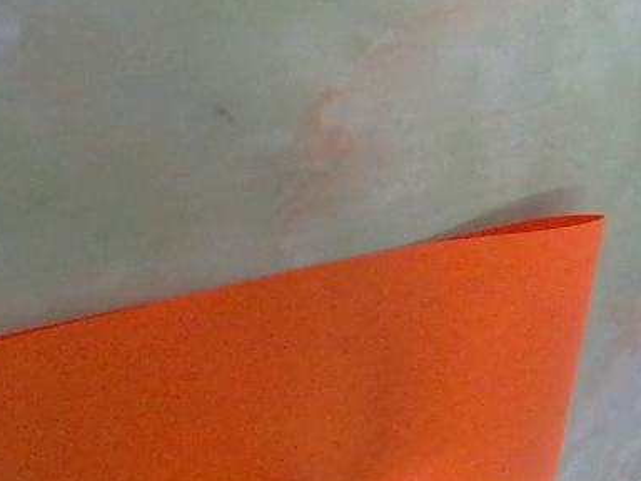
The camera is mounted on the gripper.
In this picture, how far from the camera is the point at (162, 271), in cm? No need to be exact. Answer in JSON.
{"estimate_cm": 7}

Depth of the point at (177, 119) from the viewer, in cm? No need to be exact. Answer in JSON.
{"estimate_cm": 6}

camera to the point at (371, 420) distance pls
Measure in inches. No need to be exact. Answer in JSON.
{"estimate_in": 4}

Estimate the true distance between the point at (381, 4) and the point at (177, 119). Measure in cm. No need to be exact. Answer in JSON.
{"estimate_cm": 3}

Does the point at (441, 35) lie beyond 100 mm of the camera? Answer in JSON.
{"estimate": false}

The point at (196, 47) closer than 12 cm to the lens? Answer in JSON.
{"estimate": true}

